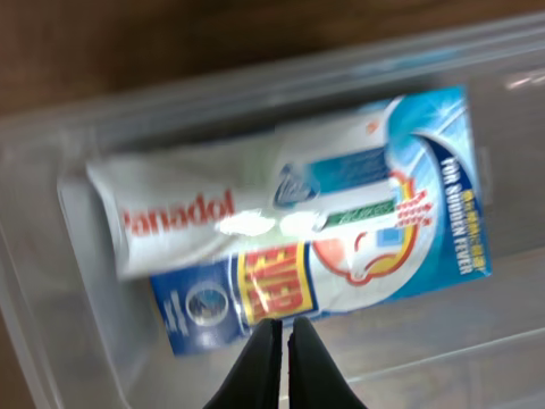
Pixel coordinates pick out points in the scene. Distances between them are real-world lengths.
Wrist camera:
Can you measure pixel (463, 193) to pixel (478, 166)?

~1.8 inches.

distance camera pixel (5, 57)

~7.3 inches.

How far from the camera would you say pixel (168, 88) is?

~7.7 inches.

